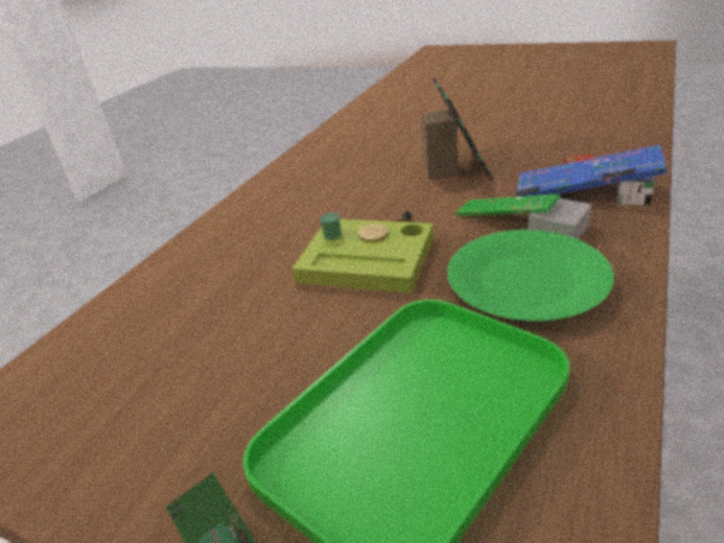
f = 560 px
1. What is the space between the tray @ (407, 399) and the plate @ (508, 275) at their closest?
7 millimeters
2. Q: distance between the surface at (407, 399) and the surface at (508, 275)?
251 millimeters
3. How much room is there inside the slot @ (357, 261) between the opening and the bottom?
6 millimeters
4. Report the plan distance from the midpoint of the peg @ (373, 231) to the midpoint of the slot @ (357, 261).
73 millimeters
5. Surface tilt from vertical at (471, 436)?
90 degrees
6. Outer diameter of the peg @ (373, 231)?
44 millimeters
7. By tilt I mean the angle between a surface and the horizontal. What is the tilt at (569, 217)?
1 degree
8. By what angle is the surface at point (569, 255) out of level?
20 degrees
